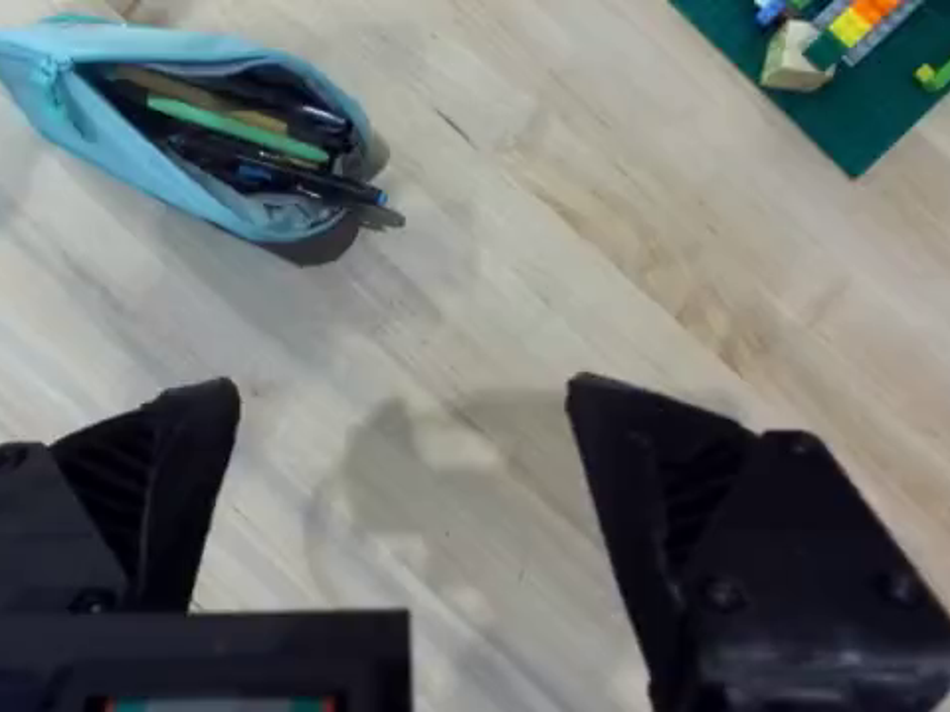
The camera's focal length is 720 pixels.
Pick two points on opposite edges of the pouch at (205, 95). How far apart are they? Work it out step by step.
Physical span: about 9.5 cm
Endpoints: (156, 198), (233, 37)
Span in the image = sqrt((233 - 156)^2 + (198 - 37)^2) = 178 px
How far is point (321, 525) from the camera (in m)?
0.455
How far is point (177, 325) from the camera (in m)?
0.466
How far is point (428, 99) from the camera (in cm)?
46.0
